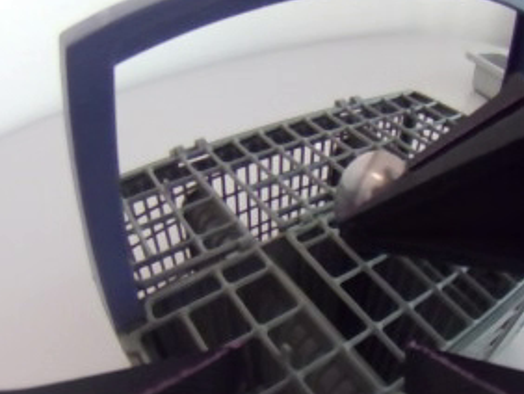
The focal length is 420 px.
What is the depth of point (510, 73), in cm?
19.5
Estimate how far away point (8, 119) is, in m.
0.415
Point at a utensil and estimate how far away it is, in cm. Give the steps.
Position in the image: (366, 173)
Endpoints: (336, 200), (394, 154)
Apparent size = √((394 − 336)² + (200 − 154)²) = 74 px
True size ≈ 2.7 cm
Distance from the camera = focal length × true size ÷ apparent size = 420 × 2.7 ÷ 74 = 15.3 cm
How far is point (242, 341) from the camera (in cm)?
12.2
